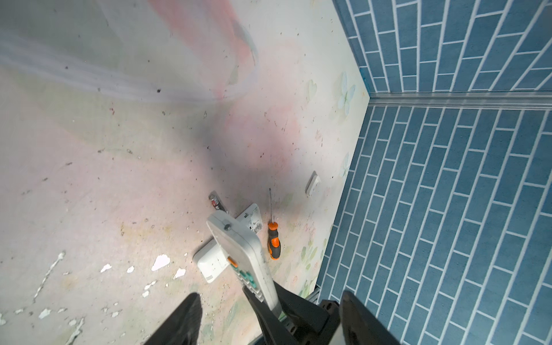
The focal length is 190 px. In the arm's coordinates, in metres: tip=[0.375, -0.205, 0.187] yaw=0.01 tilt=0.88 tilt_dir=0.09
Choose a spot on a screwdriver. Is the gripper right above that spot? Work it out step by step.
Screwdriver: pixel (273, 239)
Spot straight below the gripper: (131, 196)
Offset right in the picture ≈ 0.208 m
Offset up in the picture ≈ -0.161 m
Picture right, in the arm's axes = (cos(yaw), sin(yaw)) = (cos(0.01), sin(0.01)) = (1.000, 0.010)
Picture up, in the arm's axes = (-sin(yaw), cos(yaw)) = (-0.010, 1.000)
Move = offset right · picture right + offset up · picture up = 0.208 · (1.000, 0.010) + (-0.161) · (-0.010, 1.000) = (0.210, -0.159) m
Target = tip + move = (0.375, -0.205) + (0.210, -0.159) = (0.585, -0.364) m
Distance to move = √(0.210² + (-0.159)²) = 0.263 m
Lined up (within 0.02 m)? 0.263 ≥ 0.02, so no
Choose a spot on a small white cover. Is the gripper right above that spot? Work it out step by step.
Small white cover: pixel (313, 185)
Spot straight below the gripper: (131, 196)
Offset right in the picture ≈ 0.381 m
Offset up in the picture ≈ -0.106 m, after correcting for the viewing angle (in raw pixels, the point is above the landing spot)
Picture right, in the arm's axes = (cos(yaw), sin(yaw)) = (cos(0.01), sin(0.01)) = (1.000, 0.010)
Picture up, in the arm's axes = (-sin(yaw), cos(yaw)) = (-0.010, 1.000)
Move = offset right · picture right + offset up · picture up = 0.381 · (1.000, 0.010) + (-0.106) · (-0.010, 1.000) = (0.382, -0.102) m
Target = tip + move = (0.375, -0.205) + (0.382, -0.102) = (0.757, -0.307) m
Distance to move = √(0.382² + (-0.102)²) = 0.395 m
Lined up (within 0.02 m)? 0.395 ≥ 0.02, so no
